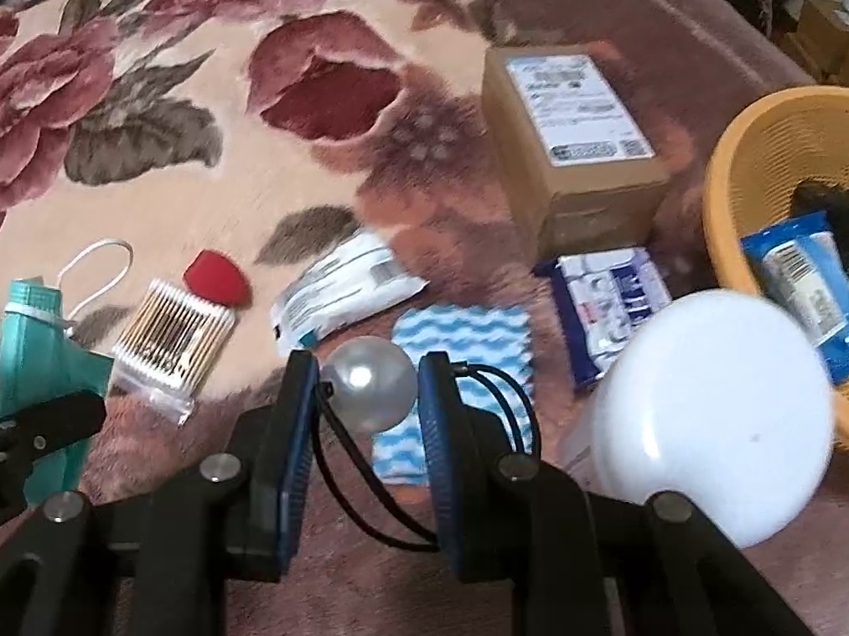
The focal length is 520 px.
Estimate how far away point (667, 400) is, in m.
0.146
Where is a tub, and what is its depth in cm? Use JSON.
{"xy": [710, 410], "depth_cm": 13.8}
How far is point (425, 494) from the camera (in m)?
0.264
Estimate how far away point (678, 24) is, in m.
0.456
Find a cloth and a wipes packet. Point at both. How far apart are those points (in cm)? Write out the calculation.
Cloth: pixel (467, 328), depth ≈ 30.0 cm
Wipes packet: pixel (345, 291), depth ≈ 32.9 cm
Offset in the image plane ≈ 7.6 cm
Depth offset = 32.9 - 30.0 = 2.9 cm
Total distance = sqrt(offset in the image plane^2 + depth offset^2) = sqrt(7.6^2 + 2.9^2) = 8.1 cm
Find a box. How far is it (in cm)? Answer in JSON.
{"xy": [576, 131], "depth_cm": 31.9}
